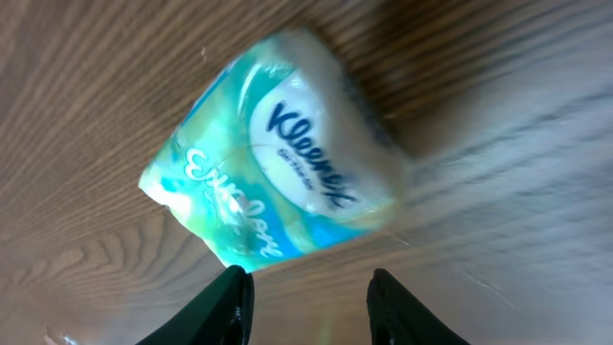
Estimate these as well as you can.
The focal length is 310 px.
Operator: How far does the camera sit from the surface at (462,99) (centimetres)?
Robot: 7.8 cm
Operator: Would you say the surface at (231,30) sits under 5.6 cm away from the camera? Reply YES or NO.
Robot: NO
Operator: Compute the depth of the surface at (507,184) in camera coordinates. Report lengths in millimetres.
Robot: 89 mm
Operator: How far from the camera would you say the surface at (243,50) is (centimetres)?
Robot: 9.0 cm
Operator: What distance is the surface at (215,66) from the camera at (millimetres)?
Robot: 96 mm
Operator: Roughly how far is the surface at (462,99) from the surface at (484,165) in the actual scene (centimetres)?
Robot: 2.2 cm
